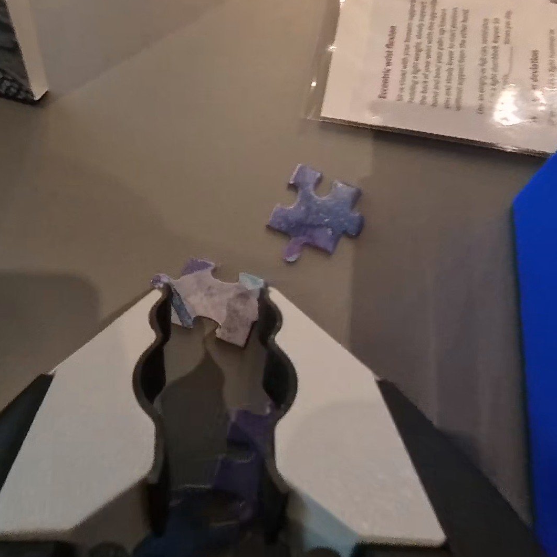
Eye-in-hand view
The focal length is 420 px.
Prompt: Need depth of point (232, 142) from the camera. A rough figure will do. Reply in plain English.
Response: The distance between the lens and point (232, 142) is 7 inches.

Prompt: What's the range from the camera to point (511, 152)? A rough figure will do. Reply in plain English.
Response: Point (511, 152) appears at a camera distance of 8 inches.

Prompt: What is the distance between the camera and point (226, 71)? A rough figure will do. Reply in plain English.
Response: The camera is separated from point (226, 71) by 8 inches.

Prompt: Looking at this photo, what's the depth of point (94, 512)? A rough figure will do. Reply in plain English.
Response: The depth at point (94, 512) is 2 inches.

